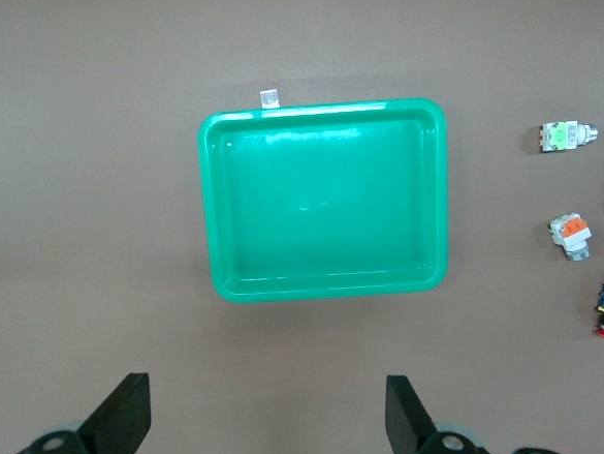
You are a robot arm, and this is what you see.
[request] How far does the spot at pixel (113, 11) lie from the point of view of this shot?
[A] 30.6 inches [B] 20.9 inches [C] 9.7 inches [D] 14.2 inches
[reply] [B]
[request] Estimate how far from the lens the small white tag at (267, 97) is.
[A] 12.9 inches [B] 21.7 inches
[reply] [B]
[request] Is the separation between the spot at pixel (512, 145) and the camera under 39 inches?
[A] No [B] Yes
[reply] [B]
[request] Let me know the depth of the spot at pixel (101, 215).
[A] 22.5 inches [B] 12.5 inches
[reply] [A]
[request] how far away is the green tray at (322, 291) from the camera in this shot
[A] 22.2 inches [B] 13.0 inches [C] 37.7 inches
[reply] [A]
[request] Between the spot at pixel (357, 31) and the spot at pixel (383, 406), what's closest to the camera?
[A] the spot at pixel (383, 406) [B] the spot at pixel (357, 31)
[reply] [B]
